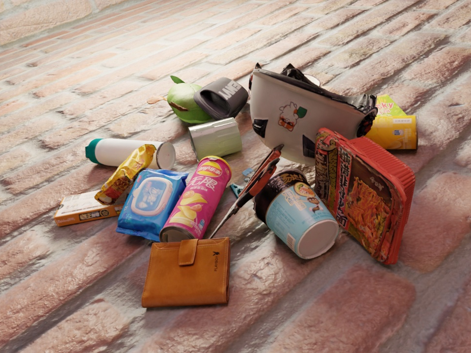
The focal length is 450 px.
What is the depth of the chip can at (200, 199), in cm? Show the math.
Edges: (223, 158), (177, 242)
Physical size across the view ≈ 17.3 cm
Size in pixels = √((223 - 177)² + (242 - 158)²) = 96 px
Distance = focal length · physical size / size in pixels = 450 · 17.3 / 96 = 81.1 cm
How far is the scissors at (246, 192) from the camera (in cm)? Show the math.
Edges: (280, 144), (212, 237)
Physical size across the view ≈ 18.5 cm
Size in pixels = √((280 - 212)² + (237 - 144)²) = 115 px
Distance = focal length · physical size / size in pixels = 450 · 18.5 / 115 = 72.4 cm
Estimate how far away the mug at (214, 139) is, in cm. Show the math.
Edges: (191, 144), (240, 134)
Physical size across the view ≈ 11.3 cm
Size in pixels = √((240 - 191)² + (144 - 134)²) = 50 px
Distance = focal length · physical size / size in pixels = 450 · 11.3 / 50 = 101.7 cm
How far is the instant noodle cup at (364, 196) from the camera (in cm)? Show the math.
Edges: (320, 129), (394, 263)
Physical size across the view ≈ 23.0 cm
Size in pixels = √((394 - 320)² + (263 - 129)²) = 153 px
Distance = focal length · physical size / size in pixels = 450 · 23.0 / 153 = 67.6 cm
